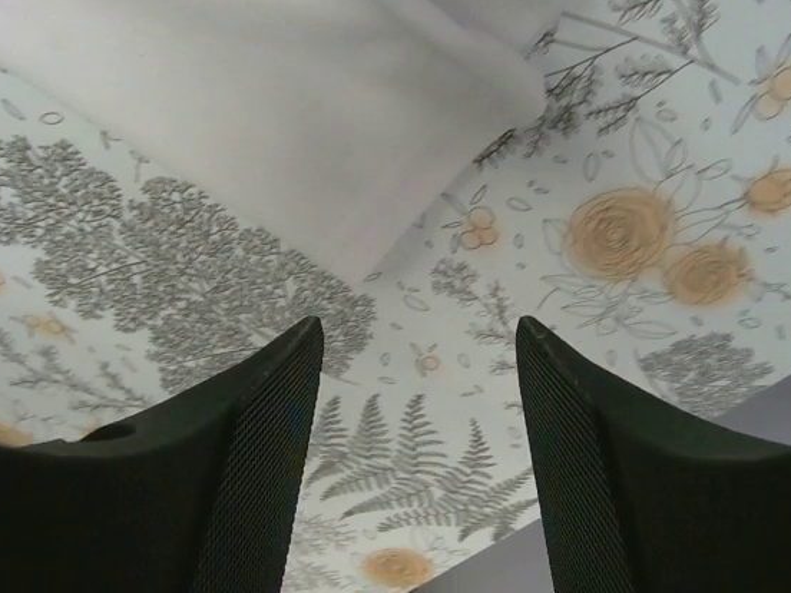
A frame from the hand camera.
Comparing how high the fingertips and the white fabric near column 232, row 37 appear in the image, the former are lower.
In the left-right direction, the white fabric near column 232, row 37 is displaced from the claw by 2.3 inches to the left.
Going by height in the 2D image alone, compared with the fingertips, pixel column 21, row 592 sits lower.
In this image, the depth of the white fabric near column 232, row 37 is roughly 6.7 inches.
